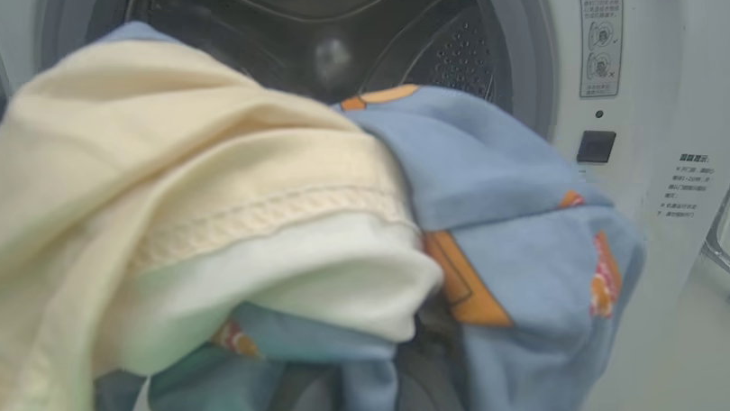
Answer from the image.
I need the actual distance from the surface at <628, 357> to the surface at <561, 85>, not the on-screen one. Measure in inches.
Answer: Approximately 9.2in.
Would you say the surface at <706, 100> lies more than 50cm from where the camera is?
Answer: Nope.
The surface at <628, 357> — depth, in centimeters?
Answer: The depth is 34.8cm.
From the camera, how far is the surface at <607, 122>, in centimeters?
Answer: Roughly 26.6cm.
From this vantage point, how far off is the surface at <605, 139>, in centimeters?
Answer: Roughly 27.1cm from the viewpoint.
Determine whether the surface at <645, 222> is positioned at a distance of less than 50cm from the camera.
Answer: Yep.
